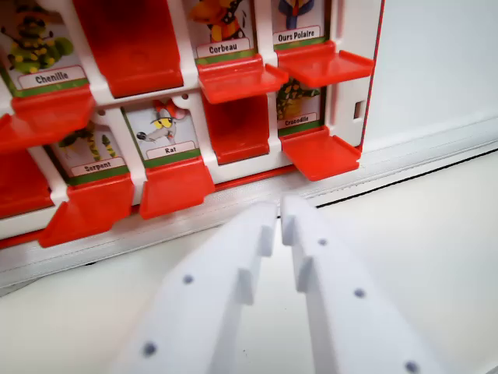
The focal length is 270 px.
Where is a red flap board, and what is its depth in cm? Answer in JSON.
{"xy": [177, 186], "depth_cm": 11.2}
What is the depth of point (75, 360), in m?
0.129
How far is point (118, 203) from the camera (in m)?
0.106
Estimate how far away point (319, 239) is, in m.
0.076
